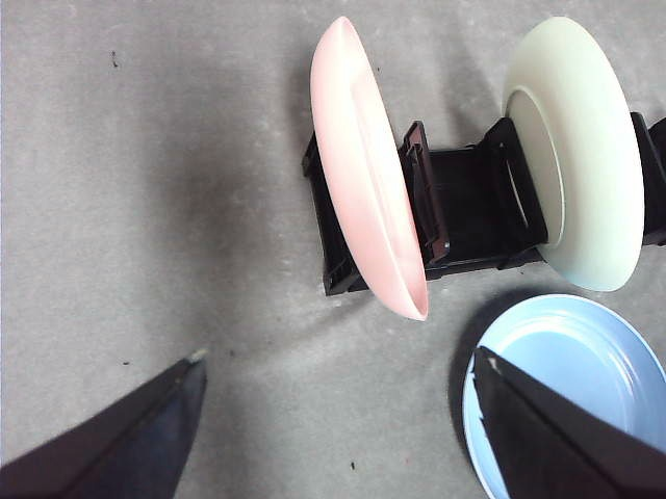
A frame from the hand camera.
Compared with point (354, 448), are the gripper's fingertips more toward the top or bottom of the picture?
The gripper's fingertips are closer to the top edge than point (354, 448).
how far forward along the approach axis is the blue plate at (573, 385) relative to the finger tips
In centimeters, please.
23.9 centimeters along the approach axis.
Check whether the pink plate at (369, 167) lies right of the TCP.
yes
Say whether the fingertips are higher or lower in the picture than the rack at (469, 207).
The fingertips are lower in the picture.
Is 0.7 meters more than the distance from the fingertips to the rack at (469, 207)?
yes
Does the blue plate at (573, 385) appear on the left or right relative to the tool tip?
My answer: right.
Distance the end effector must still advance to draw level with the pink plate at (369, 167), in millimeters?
Around 129 millimeters forward.
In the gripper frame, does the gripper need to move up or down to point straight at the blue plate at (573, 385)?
It's down.
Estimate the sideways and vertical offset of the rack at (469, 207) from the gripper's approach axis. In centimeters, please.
Shift 11.5 centimeters right and 4.2 centimeters down.
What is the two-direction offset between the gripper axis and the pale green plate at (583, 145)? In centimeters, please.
Shift 13.2 centimeters right and 3.4 centimeters up.
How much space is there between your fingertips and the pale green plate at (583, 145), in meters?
Looks like 0.210 meters.
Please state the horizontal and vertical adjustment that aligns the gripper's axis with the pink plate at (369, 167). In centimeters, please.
Move 1.3 centimeters right and 2.7 centimeters up.
